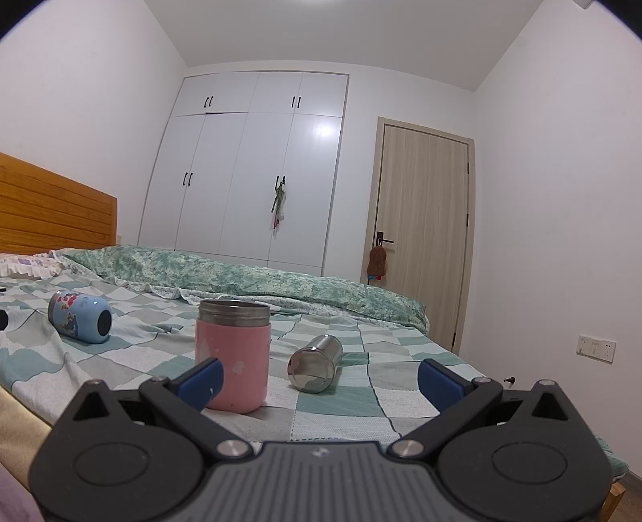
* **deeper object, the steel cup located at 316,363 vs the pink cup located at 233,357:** the steel cup
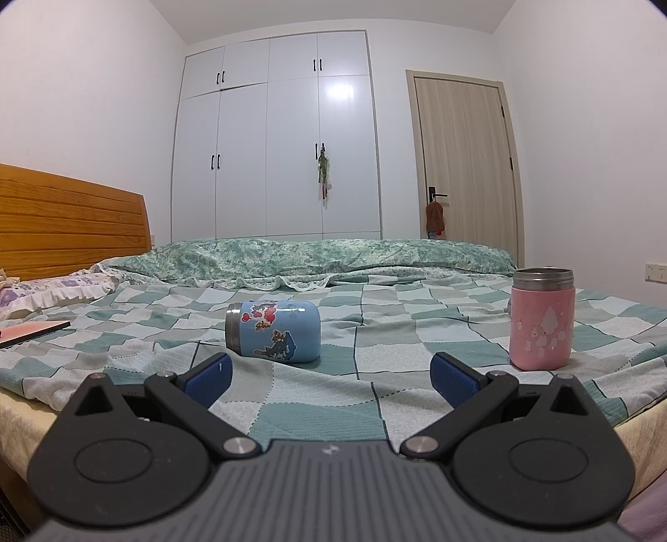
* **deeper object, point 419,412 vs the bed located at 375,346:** the bed located at 375,346
